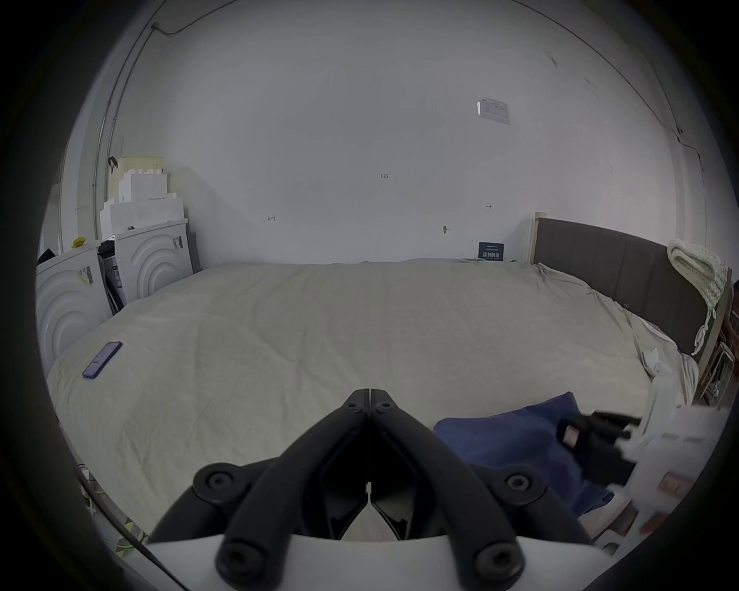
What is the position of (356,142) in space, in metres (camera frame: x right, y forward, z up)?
(-0.075, 0.975, 0.822)

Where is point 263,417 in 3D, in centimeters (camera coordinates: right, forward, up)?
(-15.0, 25.2, -17.0)

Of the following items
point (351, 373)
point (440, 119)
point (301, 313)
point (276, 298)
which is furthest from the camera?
point (440, 119)

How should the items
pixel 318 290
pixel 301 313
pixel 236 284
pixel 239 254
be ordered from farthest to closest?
pixel 239 254
pixel 236 284
pixel 318 290
pixel 301 313

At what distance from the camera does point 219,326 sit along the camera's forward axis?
18.47 inches

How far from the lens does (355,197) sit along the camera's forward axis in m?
1.09

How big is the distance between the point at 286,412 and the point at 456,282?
70.3 cm

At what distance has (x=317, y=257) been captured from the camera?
1.21 meters

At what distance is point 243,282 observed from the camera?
81.0 centimetres

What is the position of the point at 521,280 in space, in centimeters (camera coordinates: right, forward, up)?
(64.1, 78.3, 6.7)

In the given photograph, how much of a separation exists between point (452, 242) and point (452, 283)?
0.51 m

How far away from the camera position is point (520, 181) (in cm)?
100.2

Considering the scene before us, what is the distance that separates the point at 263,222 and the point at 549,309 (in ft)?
4.64

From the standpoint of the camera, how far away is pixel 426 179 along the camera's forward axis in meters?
1.04

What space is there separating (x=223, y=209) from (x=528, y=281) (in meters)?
1.69

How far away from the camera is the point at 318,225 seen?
114.4 cm

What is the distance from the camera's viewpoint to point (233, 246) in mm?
1185

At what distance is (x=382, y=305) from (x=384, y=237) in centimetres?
67.1

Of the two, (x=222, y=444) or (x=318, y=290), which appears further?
(x=318, y=290)

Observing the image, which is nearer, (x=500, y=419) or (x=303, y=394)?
(x=500, y=419)

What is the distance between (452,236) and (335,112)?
966 mm

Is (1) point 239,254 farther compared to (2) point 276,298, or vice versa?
(1) point 239,254

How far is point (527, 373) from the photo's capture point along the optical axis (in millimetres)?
321
